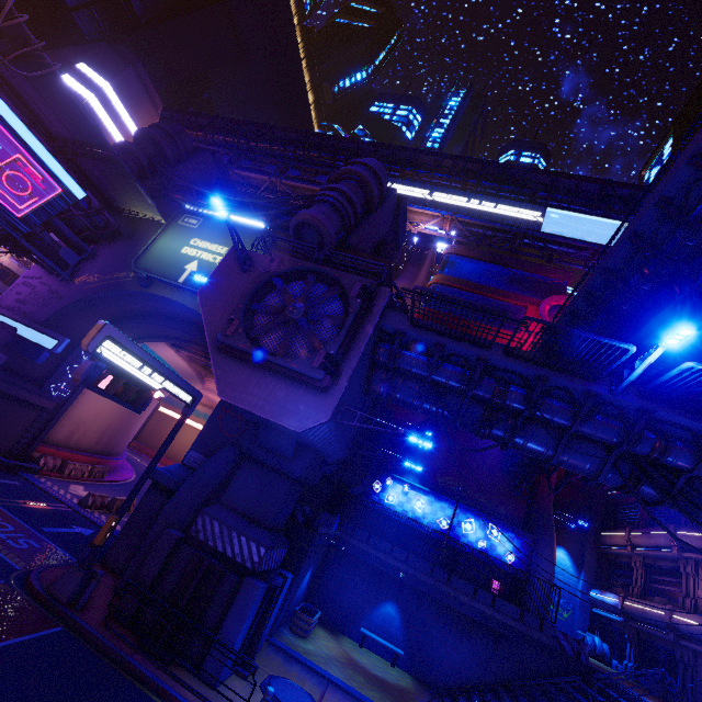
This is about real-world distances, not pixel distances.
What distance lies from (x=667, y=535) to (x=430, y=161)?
42.9m

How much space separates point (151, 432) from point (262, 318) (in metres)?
62.6

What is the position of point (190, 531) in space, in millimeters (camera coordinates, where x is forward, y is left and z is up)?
(12539, 5741, -6446)

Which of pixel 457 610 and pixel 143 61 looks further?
pixel 143 61

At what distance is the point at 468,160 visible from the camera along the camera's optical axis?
42.2 metres

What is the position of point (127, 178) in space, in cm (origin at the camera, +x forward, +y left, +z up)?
(1862, 1184, 917)

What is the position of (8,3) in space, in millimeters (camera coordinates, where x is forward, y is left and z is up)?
(12211, 11925, 12077)

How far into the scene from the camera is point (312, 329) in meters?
11.8

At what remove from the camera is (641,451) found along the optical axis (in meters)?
11.4

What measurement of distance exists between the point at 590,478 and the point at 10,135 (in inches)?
1154

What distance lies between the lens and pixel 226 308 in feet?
44.8

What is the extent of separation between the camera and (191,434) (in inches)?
2400

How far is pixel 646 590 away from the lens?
969 inches

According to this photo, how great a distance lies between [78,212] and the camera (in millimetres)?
21531

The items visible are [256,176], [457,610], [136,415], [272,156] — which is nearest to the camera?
[457,610]

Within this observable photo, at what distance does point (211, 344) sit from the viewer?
12930 millimetres

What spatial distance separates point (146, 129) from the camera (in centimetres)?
2541

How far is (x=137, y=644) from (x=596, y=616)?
34.3 m

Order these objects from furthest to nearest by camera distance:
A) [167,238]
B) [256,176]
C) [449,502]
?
[256,176] > [449,502] > [167,238]

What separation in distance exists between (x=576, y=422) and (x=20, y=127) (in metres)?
27.3

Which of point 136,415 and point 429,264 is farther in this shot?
point 429,264

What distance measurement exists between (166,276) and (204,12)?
69.2 metres

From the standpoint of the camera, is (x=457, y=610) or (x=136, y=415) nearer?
(x=457, y=610)
